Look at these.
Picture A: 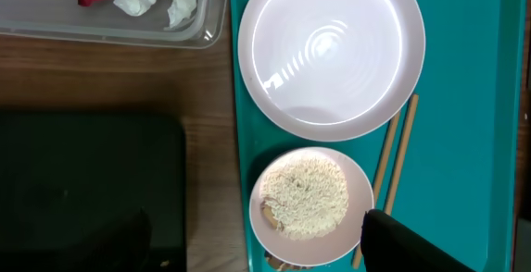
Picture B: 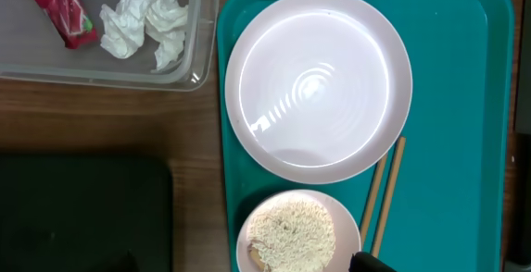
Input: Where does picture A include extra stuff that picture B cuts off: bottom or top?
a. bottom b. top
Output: a
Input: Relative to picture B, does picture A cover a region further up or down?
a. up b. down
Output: b
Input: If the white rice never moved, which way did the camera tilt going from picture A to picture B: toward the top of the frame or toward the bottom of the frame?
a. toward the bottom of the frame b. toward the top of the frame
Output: b
